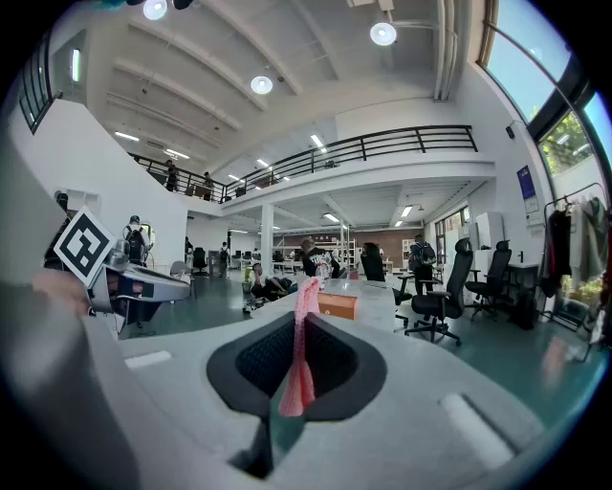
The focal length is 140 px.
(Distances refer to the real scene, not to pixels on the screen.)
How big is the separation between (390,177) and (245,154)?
14.823 ft

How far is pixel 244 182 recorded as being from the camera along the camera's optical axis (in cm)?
470.3

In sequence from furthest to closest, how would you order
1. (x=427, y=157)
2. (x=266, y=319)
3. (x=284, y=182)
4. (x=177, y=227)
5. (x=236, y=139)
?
(x=236, y=139), (x=284, y=182), (x=177, y=227), (x=427, y=157), (x=266, y=319)

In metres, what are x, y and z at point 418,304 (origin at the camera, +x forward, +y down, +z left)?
(1.240, 0.678, -1.234)

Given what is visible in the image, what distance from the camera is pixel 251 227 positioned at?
214.99 inches

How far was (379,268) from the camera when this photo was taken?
5.240 ft

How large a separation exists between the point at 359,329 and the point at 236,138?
6090 mm

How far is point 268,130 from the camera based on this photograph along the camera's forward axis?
3.727 metres

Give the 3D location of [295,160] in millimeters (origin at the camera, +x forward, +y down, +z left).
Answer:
(3740, -2280, 206)

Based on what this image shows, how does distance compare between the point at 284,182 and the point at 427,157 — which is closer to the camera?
the point at 427,157

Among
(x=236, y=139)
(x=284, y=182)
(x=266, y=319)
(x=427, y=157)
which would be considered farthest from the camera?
(x=236, y=139)

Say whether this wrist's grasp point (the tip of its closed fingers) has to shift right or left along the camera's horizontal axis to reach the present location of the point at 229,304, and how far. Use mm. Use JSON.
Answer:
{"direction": "left", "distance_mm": 1411}

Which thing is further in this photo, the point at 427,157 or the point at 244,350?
the point at 427,157

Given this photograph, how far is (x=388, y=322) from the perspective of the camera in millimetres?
533

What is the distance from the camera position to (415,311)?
4.047 feet

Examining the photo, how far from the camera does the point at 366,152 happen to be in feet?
9.196

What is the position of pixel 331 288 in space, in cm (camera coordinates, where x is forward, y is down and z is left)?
(115.0, 38.7, -23.1)

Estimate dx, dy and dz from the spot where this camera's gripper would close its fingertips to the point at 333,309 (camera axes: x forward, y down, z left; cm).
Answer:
(51.4, 25.8, -14.4)

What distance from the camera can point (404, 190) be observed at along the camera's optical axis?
9.972ft

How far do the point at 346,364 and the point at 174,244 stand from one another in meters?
3.715

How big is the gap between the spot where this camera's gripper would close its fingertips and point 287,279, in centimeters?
321.6

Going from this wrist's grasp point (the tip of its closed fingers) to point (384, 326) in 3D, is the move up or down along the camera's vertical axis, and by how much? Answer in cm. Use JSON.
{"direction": "down", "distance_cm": 29.9}

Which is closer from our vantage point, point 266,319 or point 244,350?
point 244,350

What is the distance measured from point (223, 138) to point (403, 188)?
6.146 meters

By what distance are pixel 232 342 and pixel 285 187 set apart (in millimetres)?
3767

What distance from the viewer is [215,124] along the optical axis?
12.307ft

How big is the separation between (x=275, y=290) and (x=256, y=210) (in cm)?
275.4
